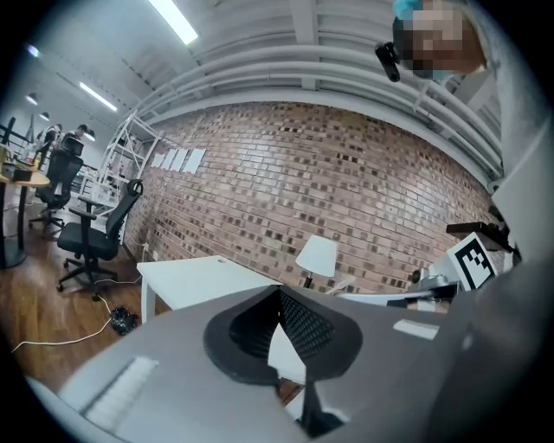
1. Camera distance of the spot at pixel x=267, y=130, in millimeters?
About 1053 millimeters
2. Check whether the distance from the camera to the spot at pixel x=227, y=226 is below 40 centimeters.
Nope
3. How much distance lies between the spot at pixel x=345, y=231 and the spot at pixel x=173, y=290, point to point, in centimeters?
About 93.8 centimeters
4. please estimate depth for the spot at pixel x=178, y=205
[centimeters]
About 111.2 centimeters
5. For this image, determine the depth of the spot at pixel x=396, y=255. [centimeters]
About 69.4 centimeters
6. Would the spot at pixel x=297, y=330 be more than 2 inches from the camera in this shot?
Yep
